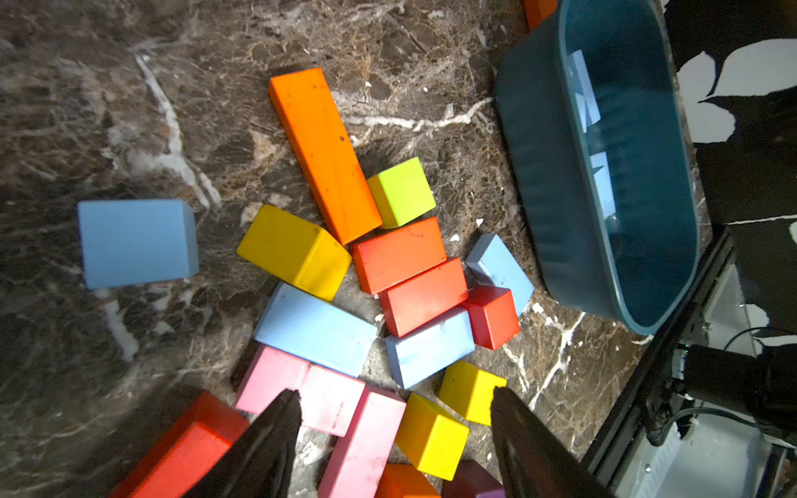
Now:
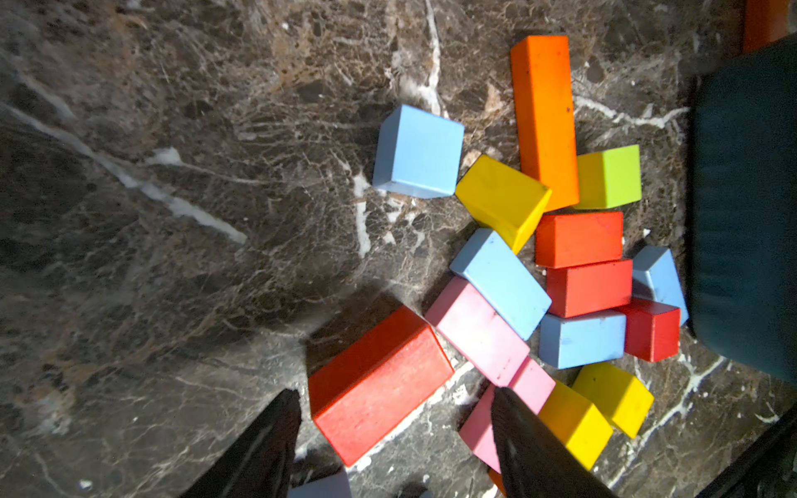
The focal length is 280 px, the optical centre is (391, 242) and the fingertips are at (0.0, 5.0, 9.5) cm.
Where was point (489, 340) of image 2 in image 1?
[312, 394]
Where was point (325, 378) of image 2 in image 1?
out of view
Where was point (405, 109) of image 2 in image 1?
[86, 206]
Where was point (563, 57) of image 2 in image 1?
[320, 89]
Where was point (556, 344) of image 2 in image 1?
[398, 366]
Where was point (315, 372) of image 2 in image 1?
out of view
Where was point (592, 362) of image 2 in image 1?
[449, 364]
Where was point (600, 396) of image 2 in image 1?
[456, 397]
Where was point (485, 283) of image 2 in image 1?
[287, 340]
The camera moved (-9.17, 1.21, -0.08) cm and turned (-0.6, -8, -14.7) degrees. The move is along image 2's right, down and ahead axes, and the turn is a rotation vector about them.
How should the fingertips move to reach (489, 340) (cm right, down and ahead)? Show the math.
In image 1: (312, 394)
Lens distortion: small
Without the rotation = (312, 394) rotated by (0.6, 8, 14.7) degrees = (319, 366)
Shift in x = 319 - 489 = -170 px
Pixels from centre = 319 - 391 = -72 px
Depth = (focal length * move right - pixels from centre * move ahead) / shift = (280 * (-9.17) - (-72) * (-0.08)) / (-170) = (-2567.6 - 5.76) / (-170) = -2573.36 / (-170) = 15.1 cm
Right of the camera: about 5.4 cm
Down from the camera: about 5.0 cm
Offset = (right, down, depth) - fingertips = (5.4, 5.0, 15.1) - (0.0, 5.0, 9.5) = (5.4, 0.0, 5.6) cm
Between the fingers? no
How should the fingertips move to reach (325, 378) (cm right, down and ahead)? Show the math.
In image 1: out of view, so can't triangulate
Estimated depth: about 12.7 cm
Right of the camera: about -3.0 cm
Down from the camera: about 5.8 cm
Offset = (right, down, depth) - fingertips = (-3.0, 5.8, 12.7) - (0.0, 5.0, 9.5) = (-3.0, 0.8, 3.2) cm
Between the fingers? no
